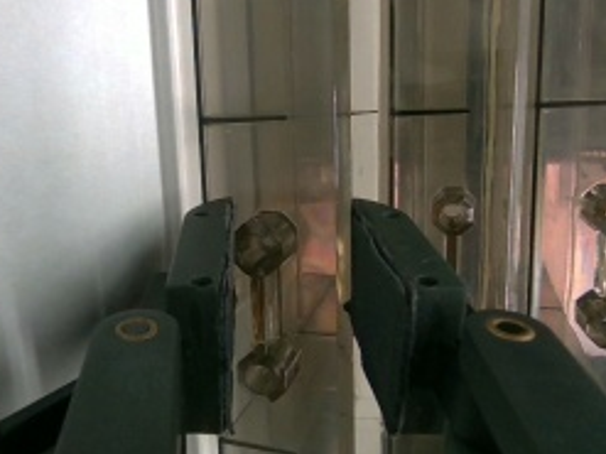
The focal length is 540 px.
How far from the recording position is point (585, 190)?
12.7 cm

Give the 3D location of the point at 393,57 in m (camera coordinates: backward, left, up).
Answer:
(-0.132, -0.022, 0.042)

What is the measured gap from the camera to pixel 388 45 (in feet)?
0.431

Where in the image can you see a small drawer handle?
(268, 303)

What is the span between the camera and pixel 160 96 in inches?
3.53

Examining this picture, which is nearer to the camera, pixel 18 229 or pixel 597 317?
pixel 18 229

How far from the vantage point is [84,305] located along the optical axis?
8.4 cm

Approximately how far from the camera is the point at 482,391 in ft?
0.208

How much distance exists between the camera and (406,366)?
75mm

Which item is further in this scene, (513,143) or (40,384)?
(513,143)

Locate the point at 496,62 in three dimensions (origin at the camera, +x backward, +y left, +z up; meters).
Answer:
(-0.127, -0.044, 0.038)

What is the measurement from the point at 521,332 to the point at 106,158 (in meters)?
0.067

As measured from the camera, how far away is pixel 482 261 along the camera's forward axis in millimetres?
137

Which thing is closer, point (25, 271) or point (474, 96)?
point (25, 271)

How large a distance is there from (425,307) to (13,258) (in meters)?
0.056

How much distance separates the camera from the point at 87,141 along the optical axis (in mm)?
82

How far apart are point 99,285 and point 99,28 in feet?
0.140

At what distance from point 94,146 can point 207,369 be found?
0.041 m
